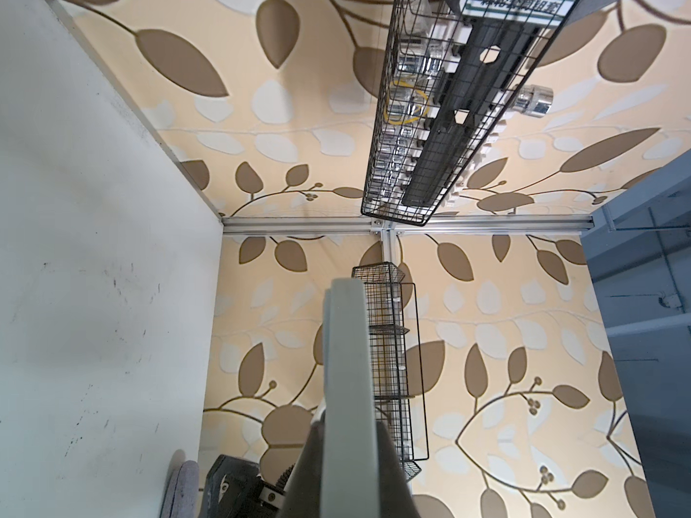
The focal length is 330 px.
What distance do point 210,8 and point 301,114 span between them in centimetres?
17.6

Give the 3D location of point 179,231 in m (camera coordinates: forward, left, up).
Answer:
(0.569, 0.289, 0.045)

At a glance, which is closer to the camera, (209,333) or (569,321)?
(209,333)

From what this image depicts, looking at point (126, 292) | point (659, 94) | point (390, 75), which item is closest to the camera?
point (390, 75)

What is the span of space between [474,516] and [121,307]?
0.74 m

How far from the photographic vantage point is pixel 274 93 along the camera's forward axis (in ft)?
1.53

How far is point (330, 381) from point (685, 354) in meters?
3.53

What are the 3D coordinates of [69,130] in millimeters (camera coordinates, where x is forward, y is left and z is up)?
(339, 287, 125)

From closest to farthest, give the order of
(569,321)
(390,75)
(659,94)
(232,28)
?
(390,75), (232,28), (659,94), (569,321)

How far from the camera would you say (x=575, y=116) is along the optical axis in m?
0.52

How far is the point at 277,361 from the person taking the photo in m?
0.76

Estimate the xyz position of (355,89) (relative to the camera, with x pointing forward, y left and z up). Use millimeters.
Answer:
(461, -15, 226)

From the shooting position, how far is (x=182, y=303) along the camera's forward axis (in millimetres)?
576

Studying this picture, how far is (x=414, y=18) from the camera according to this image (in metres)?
0.22

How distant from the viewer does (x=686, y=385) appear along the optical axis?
7.868 ft

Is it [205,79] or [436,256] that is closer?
[205,79]

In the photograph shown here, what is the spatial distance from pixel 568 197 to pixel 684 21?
421 mm

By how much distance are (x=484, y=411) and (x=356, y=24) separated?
0.73 m

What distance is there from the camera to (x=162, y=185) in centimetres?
51.3

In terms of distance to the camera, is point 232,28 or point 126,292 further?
point 126,292

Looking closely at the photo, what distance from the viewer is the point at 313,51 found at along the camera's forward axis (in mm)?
406

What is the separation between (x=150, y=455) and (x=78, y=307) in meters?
0.25

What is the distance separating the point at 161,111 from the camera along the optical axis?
493mm
